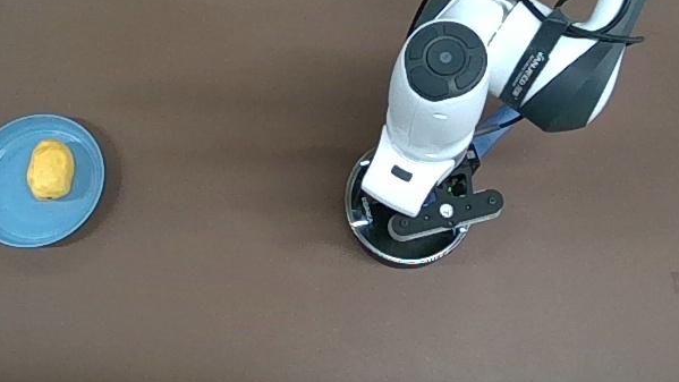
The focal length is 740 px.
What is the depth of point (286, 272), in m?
1.046
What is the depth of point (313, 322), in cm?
102.4
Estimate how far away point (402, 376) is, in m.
1.001
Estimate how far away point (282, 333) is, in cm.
101.9
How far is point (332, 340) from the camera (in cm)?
101.5
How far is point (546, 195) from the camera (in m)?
1.082
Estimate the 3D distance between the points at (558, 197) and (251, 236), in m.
0.451
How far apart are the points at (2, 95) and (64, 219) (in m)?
0.228
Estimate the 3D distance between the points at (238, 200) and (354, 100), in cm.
23.2
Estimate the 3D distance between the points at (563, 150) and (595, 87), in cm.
48.1
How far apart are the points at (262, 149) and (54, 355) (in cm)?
40.4
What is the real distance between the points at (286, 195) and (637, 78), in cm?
56.8
